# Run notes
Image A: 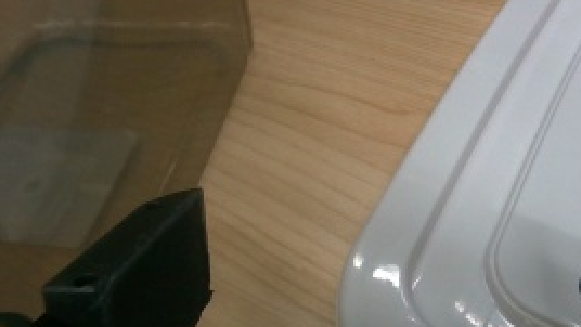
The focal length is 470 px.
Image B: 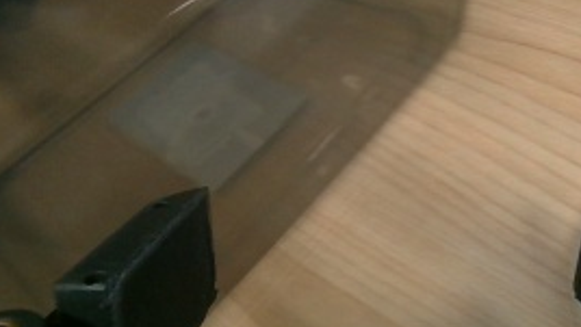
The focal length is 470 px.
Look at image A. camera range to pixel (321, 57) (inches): 8.1
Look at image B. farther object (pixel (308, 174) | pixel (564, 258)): pixel (308, 174)
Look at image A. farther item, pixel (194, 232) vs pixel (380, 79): pixel (380, 79)
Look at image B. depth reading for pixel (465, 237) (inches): 5.1
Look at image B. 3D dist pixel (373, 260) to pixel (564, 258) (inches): 2.0
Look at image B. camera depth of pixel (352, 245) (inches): 5.4
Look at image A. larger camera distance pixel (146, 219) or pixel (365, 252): pixel (365, 252)
